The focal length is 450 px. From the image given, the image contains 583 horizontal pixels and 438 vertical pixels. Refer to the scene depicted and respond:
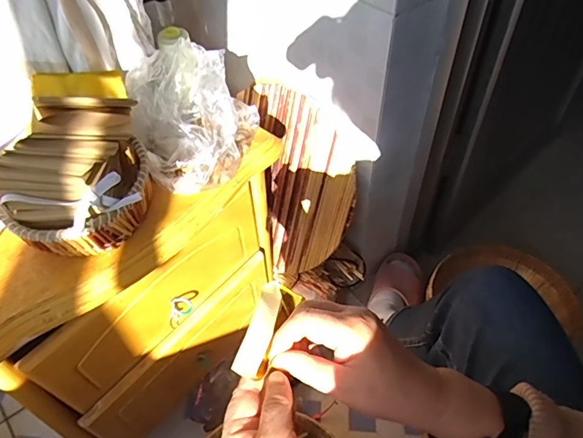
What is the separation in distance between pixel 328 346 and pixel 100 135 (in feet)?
1.091

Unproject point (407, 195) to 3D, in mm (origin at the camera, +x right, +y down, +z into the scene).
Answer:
(244, -49, 954)

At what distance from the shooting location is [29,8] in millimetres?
522

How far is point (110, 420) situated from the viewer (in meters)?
0.679

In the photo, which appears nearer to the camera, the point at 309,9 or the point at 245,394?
the point at 245,394

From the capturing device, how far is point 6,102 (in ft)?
1.770

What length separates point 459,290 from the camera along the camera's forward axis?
578 millimetres

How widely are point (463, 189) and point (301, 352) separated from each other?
2.523 feet

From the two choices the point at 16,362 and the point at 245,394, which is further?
the point at 16,362

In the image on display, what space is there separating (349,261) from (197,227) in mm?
442

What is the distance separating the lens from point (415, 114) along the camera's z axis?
2.645 ft

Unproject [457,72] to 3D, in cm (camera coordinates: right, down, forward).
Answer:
(28.8, -25.4, 78.9)

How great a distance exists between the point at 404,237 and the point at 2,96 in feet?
2.631

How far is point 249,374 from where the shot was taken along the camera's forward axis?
351 millimetres

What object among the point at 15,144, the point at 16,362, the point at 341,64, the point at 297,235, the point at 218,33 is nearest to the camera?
the point at 15,144

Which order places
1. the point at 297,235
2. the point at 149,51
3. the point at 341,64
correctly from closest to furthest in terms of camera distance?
the point at 149,51 → the point at 341,64 → the point at 297,235

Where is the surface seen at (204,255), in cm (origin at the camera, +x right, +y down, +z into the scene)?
(-13.1, 5.4, 68.6)

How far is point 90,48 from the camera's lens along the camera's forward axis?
21.89 inches

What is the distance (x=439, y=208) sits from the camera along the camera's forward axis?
1057 millimetres

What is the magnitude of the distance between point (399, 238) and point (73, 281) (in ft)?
2.351

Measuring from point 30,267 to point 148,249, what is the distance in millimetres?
128

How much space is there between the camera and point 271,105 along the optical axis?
87.6 centimetres

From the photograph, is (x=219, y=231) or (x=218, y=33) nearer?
(x=219, y=231)
